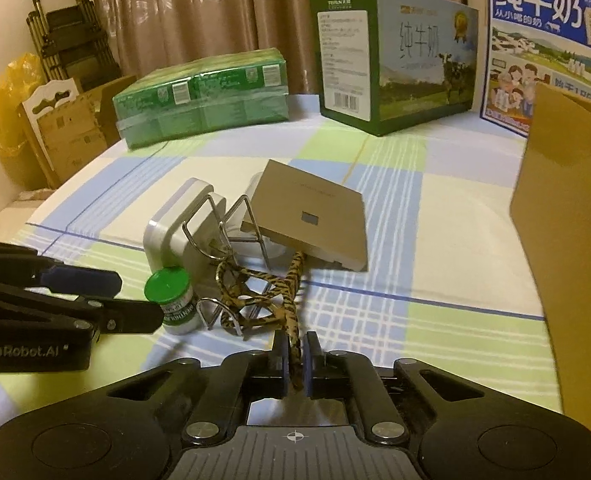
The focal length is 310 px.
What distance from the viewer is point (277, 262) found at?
0.224 metres

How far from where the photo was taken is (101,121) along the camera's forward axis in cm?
88.5

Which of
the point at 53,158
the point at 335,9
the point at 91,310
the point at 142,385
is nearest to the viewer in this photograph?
the point at 142,385

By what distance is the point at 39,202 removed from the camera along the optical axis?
3.287ft

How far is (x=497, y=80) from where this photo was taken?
38.9 cm

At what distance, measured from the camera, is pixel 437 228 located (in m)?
0.240

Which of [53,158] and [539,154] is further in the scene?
[53,158]

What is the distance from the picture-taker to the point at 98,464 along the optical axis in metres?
0.038

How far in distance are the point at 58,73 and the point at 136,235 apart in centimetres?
160.9

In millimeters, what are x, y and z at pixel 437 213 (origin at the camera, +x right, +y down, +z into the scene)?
(123, -25, 257)

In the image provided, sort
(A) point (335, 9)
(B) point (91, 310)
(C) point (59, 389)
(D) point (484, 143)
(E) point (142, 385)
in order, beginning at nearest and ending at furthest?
(E) point (142, 385) < (B) point (91, 310) < (C) point (59, 389) < (A) point (335, 9) < (D) point (484, 143)

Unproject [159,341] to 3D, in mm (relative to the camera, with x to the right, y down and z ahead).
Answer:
(-86, 63, 181)

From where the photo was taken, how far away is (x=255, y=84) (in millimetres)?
410

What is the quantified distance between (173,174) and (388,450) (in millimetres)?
373

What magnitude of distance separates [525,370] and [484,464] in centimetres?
14.4

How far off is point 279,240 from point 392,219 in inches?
4.12

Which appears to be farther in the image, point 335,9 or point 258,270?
point 335,9

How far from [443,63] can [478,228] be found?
302 mm

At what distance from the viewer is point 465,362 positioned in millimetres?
150

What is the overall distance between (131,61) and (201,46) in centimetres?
48.8

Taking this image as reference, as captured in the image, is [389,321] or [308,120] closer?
[389,321]

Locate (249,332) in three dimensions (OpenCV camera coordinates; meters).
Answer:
(-0.028, 0.055, 0.183)

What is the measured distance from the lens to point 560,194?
15.1 cm
